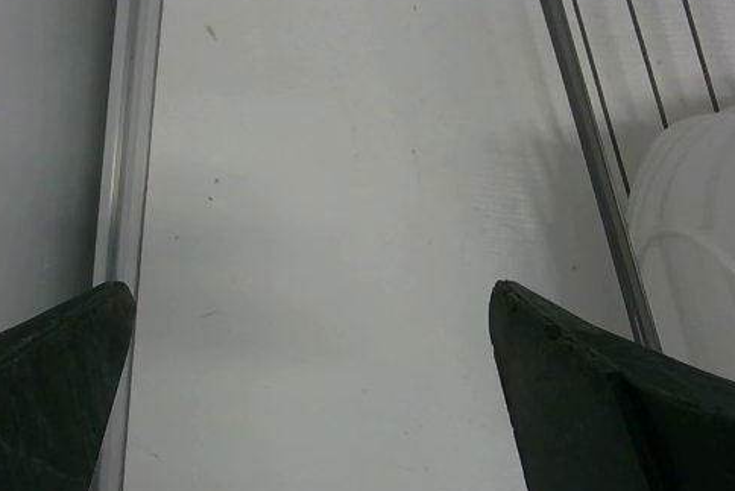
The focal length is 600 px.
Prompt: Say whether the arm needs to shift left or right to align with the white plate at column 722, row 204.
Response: Right.

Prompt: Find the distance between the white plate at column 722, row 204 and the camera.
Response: 9.4 inches.

